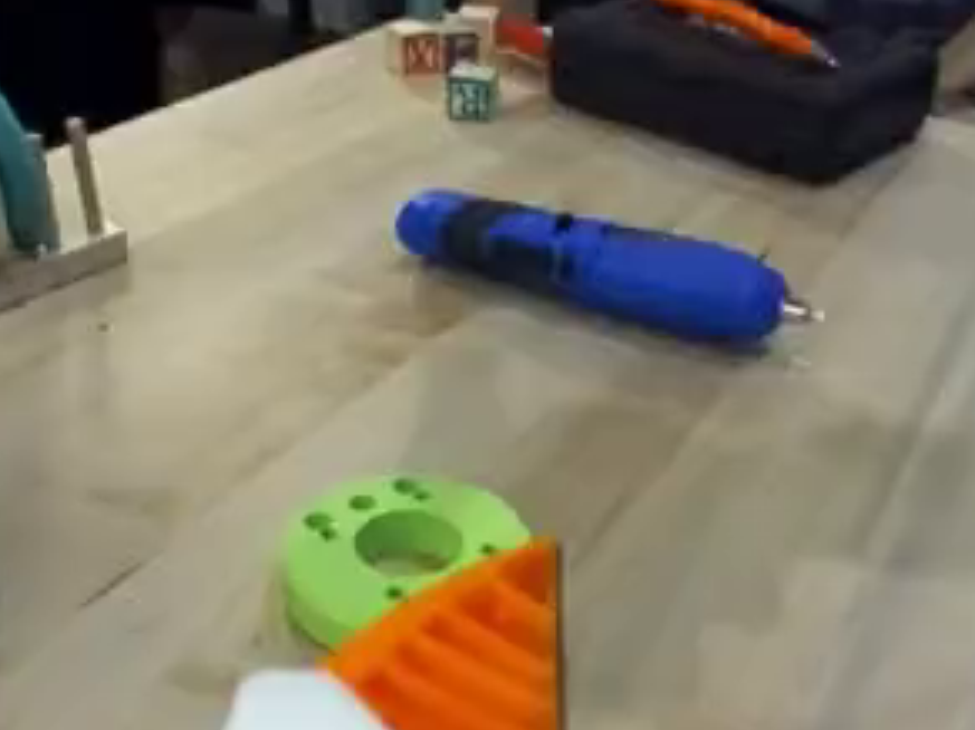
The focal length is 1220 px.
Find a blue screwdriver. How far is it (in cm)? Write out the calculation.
Pixel: (678, 286)
Endpoints: (401, 215), (817, 319)
Size in pixels = √((817 - 401)² + (319 - 215)²) = 429 px
Physical size ≈ 22.2 cm
Distance from the camera = focal length · physical size / size in pixels = 1220 · 22.2 / 429 = 63.1 cm
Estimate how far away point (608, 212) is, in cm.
72.9
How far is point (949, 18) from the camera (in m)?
1.704
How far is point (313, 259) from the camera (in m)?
0.644
